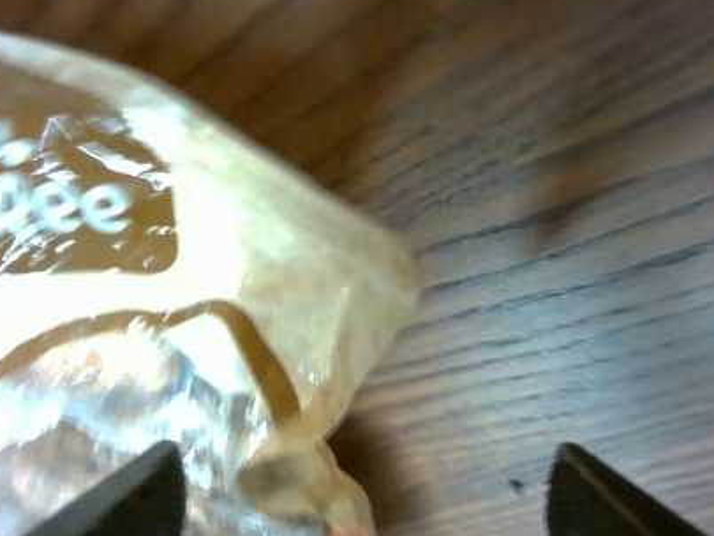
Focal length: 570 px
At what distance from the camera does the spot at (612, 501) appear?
71mm

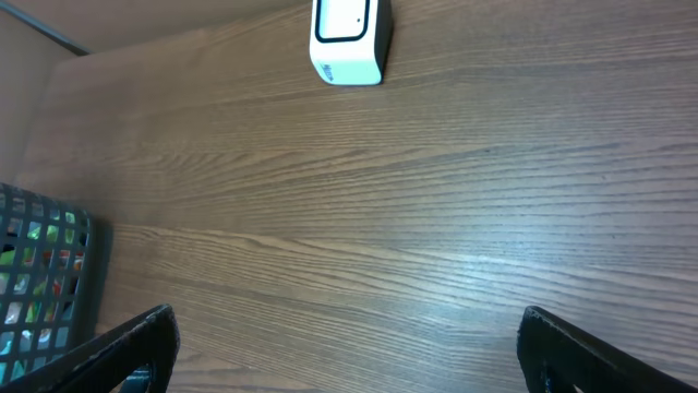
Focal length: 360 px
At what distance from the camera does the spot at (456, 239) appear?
376mm

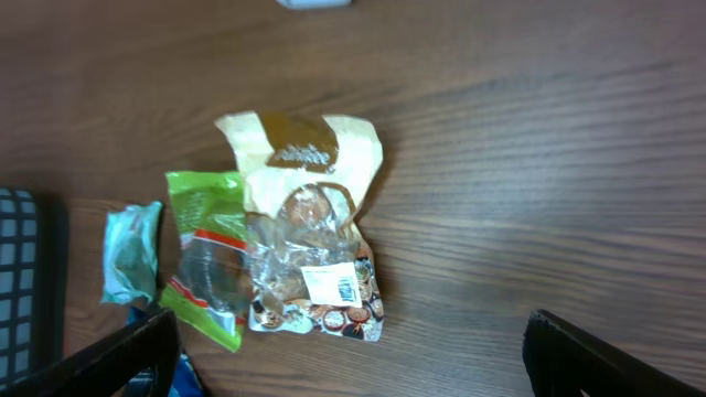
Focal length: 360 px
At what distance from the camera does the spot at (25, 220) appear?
485mm

